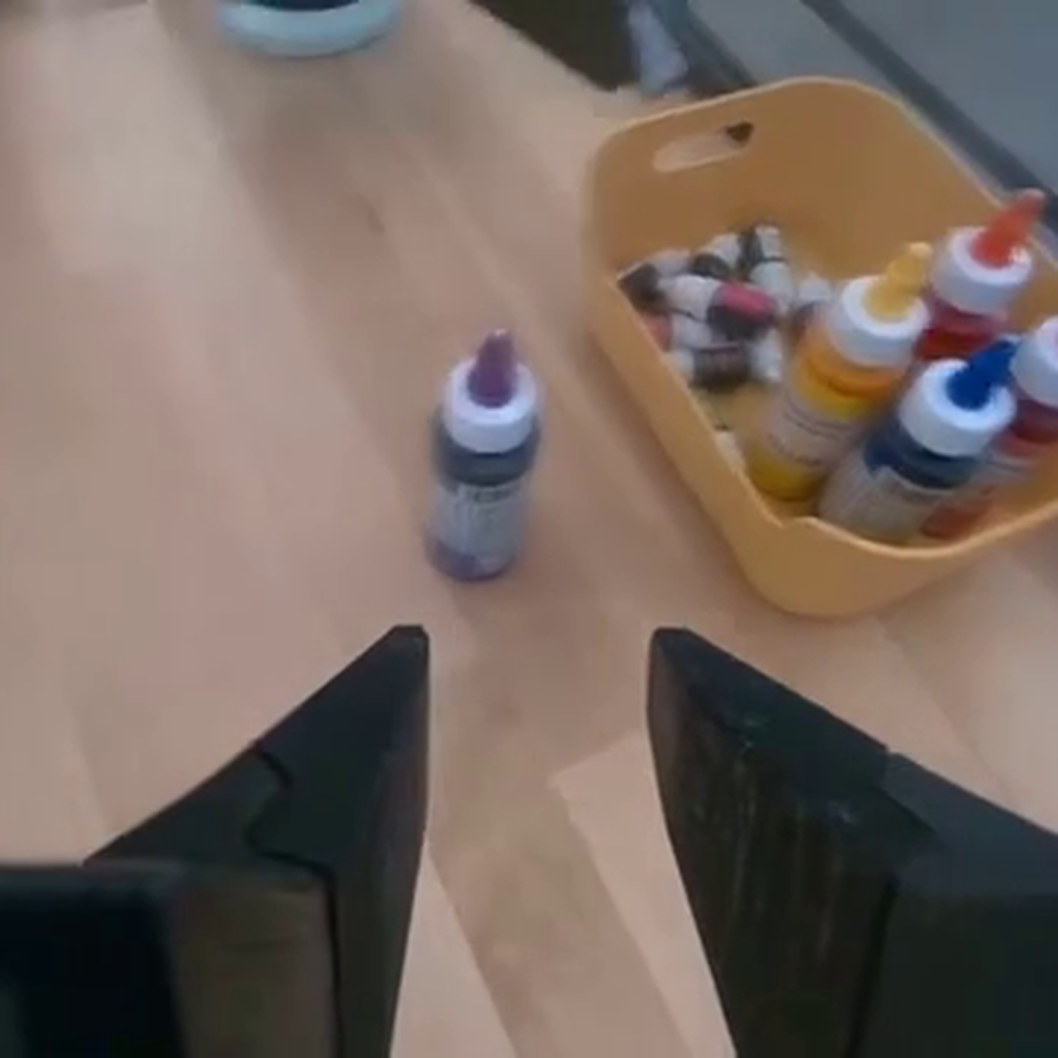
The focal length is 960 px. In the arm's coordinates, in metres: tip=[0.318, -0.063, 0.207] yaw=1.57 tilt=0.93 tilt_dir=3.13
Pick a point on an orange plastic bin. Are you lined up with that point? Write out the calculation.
Orange plastic bin: at (747, 148)
Where the gripper would land if lowered straight down: (474, 969)
Error right in the image: about 0.119 m
Error up in the image: about 0.311 m
Image right, in the arm's axes = (cos(yaw), sin(yaw)) = (cos(1.57), sin(1.57)) = (0.001, 1.000)
Image up, in the arm's axes = (-sin(yaw), cos(yaw)) = (-1.000, 0.001)
Move = error right * image right + error up * image up = 0.119 * (0.001, 1.000) + 0.311 * (-1.000, 0.001) = (-0.311, 0.119) m
Goal = tip + move = (0.318, -0.063) + (-0.311, 0.119) = (0.007, 0.056) m
Distance to move = sqrt((-0.311)^2 + 0.119^2) = 0.333 m
Lined up (within 0.02 m)? 0.333 >= 0.02, so no
